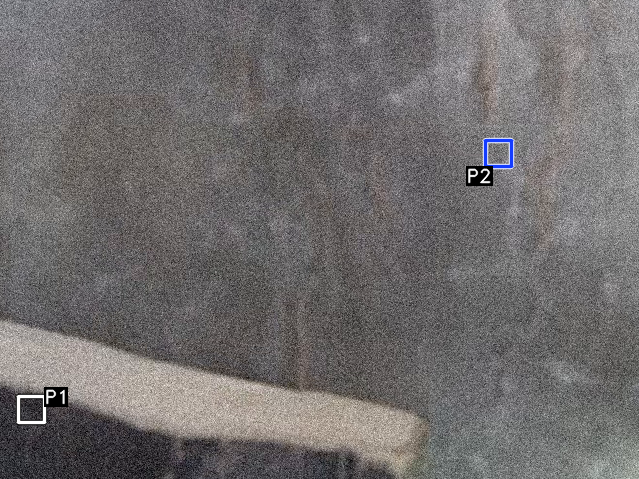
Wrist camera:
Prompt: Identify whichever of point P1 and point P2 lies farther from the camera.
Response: point P1

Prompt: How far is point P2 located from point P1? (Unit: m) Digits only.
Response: 0.076

